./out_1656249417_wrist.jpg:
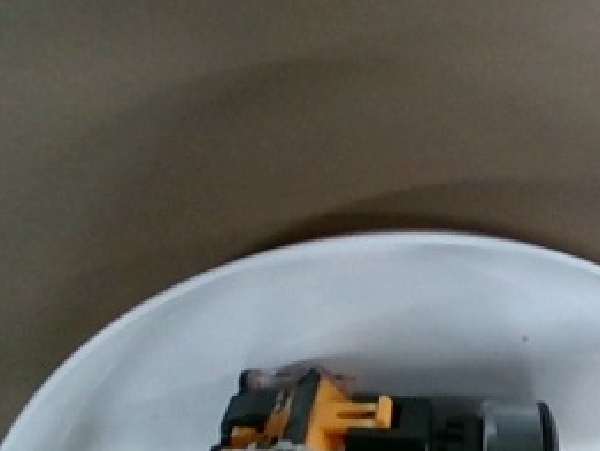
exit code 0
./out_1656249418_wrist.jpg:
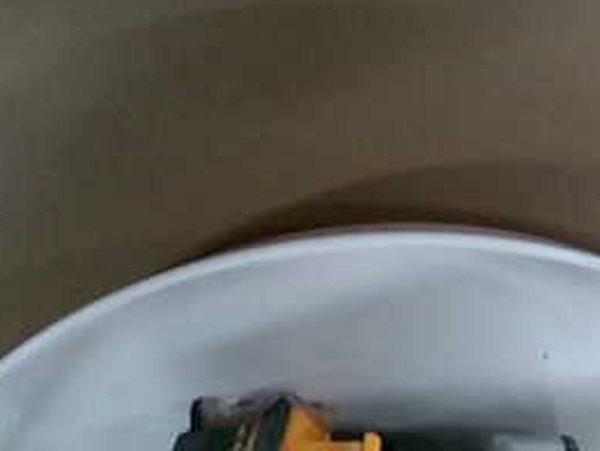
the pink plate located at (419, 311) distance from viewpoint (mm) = 144
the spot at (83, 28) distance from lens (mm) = 135
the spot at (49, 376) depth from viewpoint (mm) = 148
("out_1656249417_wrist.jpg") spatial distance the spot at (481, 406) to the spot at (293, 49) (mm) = 85
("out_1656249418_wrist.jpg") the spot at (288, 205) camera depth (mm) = 144
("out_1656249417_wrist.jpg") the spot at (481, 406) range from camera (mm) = 190
